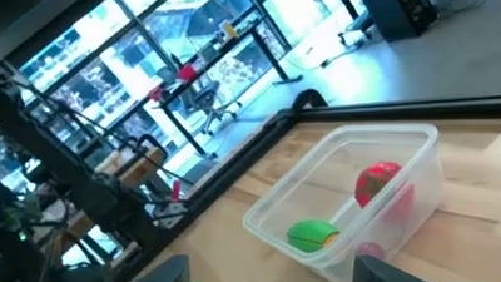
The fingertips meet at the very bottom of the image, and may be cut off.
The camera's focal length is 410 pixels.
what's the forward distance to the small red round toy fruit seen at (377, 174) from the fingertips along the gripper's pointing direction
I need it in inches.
About 10.5 inches.

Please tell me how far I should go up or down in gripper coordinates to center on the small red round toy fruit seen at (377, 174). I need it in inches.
The up/down move of the end effector in its own frame that lines it up with the small red round toy fruit seen at (377, 174) is 2.1 inches down.

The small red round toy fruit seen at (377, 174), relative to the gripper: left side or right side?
For the small red round toy fruit seen at (377, 174), it's right.

